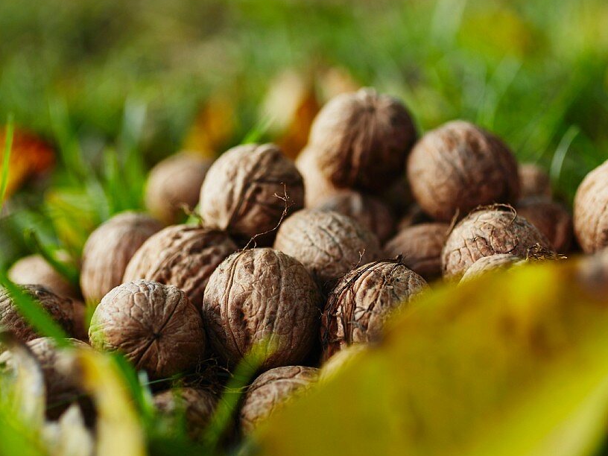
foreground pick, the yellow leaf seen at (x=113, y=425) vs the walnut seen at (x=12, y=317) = yellow leaf
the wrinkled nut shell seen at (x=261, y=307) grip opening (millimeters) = 37
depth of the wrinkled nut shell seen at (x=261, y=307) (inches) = 13.4
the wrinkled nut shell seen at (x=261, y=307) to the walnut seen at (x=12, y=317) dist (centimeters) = 8.2
